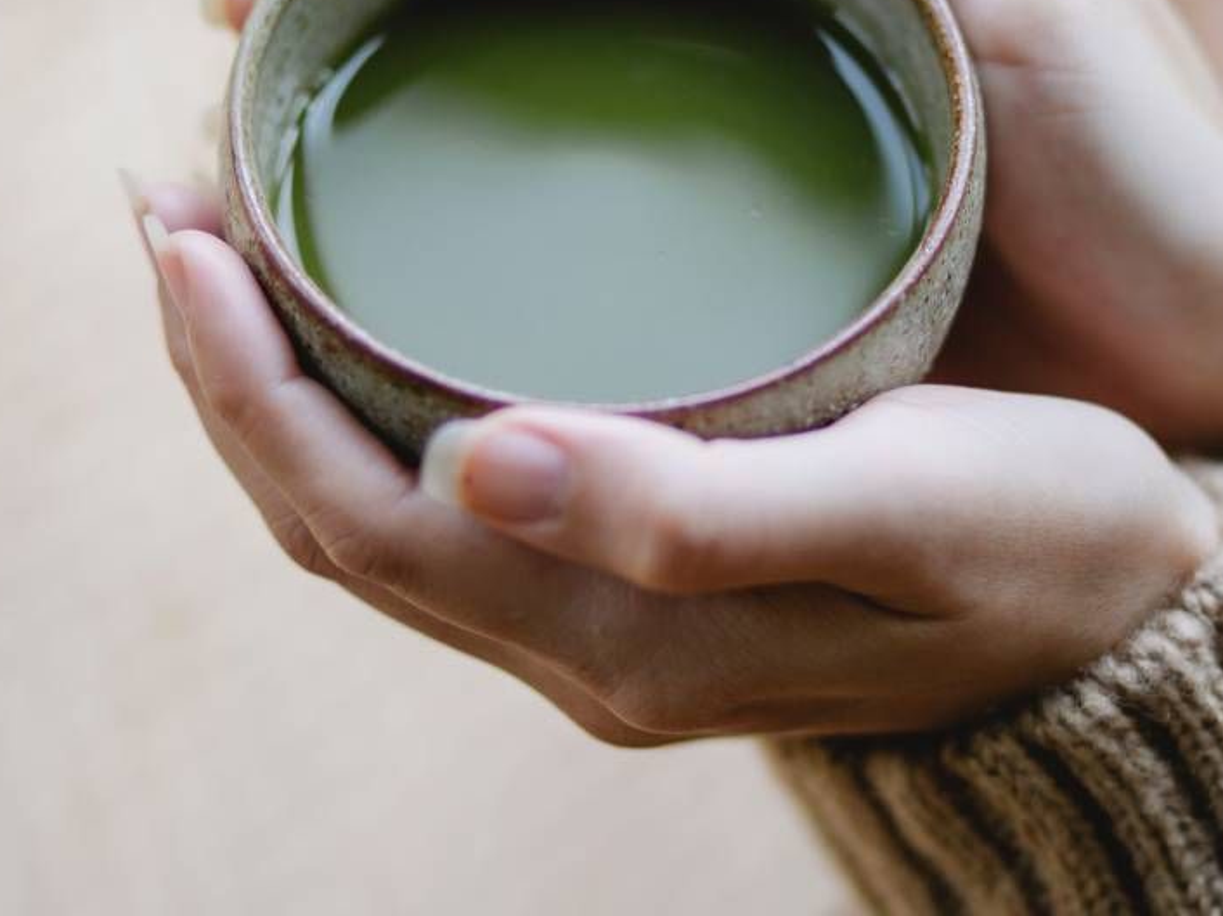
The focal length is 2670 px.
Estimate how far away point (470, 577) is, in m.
0.345
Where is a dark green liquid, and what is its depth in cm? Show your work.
Position in the image: (603, 174)
Edges: (284, 182), (924, 168)
Size in pixels = √((924 − 284)² + (182 − 168)²) = 640 px
Actual size ≈ 9.2 cm
Depth = focal length × actual size / size in pixels = 2670 × 9.2 / 640 = 38.4 cm
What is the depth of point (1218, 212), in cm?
39.8
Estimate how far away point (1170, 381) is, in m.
0.416
